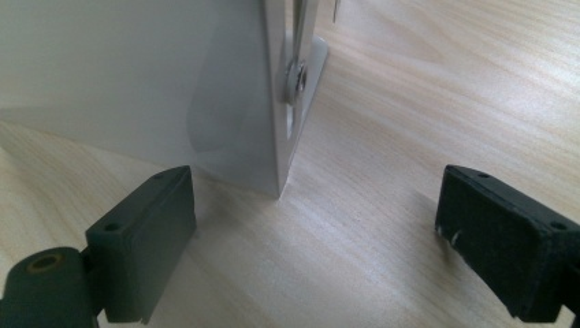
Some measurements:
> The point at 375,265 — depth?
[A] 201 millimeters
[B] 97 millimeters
[B]
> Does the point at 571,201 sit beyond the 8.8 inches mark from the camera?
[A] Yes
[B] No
[B]
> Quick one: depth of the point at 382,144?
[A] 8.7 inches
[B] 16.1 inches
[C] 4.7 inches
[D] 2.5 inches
[C]
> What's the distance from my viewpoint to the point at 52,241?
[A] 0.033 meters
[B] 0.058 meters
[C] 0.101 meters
[C]
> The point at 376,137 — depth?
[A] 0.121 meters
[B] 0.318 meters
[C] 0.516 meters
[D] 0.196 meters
[A]
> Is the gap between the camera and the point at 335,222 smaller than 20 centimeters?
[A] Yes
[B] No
[A]
